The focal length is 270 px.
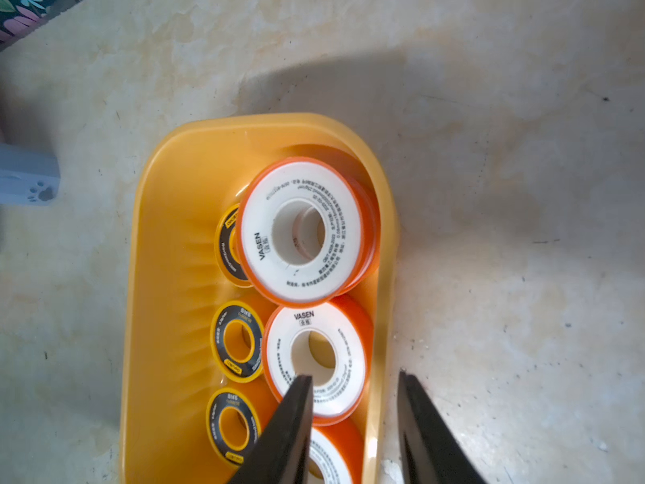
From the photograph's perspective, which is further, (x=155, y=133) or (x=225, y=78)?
(x=155, y=133)

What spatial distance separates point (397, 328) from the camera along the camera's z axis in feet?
0.56

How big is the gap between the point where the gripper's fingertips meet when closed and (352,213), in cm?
6.7

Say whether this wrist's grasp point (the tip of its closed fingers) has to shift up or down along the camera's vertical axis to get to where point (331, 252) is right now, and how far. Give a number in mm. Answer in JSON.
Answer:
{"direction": "up", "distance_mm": 44}

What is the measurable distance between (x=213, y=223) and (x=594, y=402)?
0.828ft

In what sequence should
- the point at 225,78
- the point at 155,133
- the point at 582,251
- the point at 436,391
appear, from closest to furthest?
1. the point at 582,251
2. the point at 436,391
3. the point at 225,78
4. the point at 155,133

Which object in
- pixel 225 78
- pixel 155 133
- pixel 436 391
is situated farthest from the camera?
pixel 155 133

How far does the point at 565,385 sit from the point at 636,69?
14.9 centimetres

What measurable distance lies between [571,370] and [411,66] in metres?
0.18

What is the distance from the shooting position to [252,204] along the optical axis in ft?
0.48

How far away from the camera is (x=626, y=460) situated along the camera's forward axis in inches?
4.75

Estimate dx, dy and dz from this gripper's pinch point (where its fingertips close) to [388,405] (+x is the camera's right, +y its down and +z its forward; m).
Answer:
(0.034, 0.048, 0.076)

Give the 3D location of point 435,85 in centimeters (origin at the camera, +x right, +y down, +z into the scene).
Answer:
(6.9, -8.8, 15.7)

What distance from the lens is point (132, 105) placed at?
0.29 m

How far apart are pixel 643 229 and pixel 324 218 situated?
15.2cm

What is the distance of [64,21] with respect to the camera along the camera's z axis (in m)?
0.34

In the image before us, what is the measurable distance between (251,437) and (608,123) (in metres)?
0.27

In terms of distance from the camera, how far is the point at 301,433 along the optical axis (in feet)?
0.27

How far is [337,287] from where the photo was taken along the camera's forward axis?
129mm

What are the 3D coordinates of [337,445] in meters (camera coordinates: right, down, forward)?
(0.009, 0.110, 0.159)

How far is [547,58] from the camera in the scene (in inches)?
5.20

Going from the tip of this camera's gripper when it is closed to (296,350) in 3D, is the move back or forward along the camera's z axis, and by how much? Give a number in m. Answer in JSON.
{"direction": "forward", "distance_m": 0.067}

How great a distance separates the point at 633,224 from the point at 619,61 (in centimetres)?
7.5

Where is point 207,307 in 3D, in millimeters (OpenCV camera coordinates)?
(-87, 46, 216)

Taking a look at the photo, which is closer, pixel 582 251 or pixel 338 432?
pixel 582 251

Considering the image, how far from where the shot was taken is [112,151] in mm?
303

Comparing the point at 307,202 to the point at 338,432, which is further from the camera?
the point at 338,432
